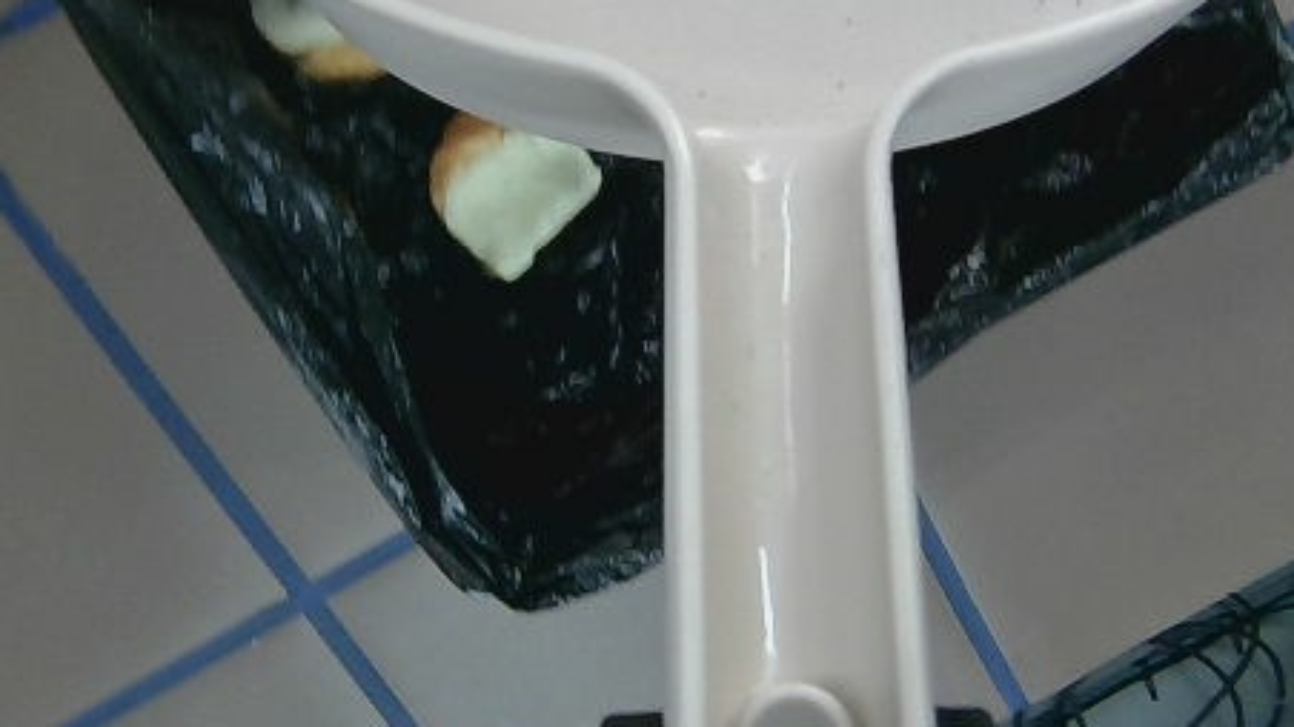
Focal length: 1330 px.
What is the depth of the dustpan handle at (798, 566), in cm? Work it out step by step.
Real span ≈ 2.8 cm
Opposite edges: (670, 569), (919, 564)
Span in the image = √((919 − 670)² + (569 − 564)²) = 249 px
Depth = focal length × real span ÷ span in the image = 1330 × 2.8 ÷ 249 = 15.0 cm
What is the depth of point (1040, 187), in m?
0.450
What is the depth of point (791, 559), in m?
0.159
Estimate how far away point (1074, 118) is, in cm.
44.4
